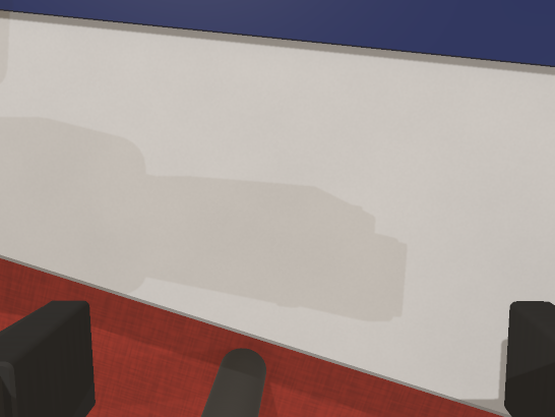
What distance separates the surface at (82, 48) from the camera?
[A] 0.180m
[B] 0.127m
[B]
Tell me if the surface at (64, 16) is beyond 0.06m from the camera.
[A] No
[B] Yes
[B]
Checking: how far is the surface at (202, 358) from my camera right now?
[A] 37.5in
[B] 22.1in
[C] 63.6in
[A]
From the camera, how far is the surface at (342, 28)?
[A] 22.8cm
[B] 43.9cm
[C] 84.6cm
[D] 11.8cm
[D]
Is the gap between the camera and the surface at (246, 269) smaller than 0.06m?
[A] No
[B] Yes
[A]
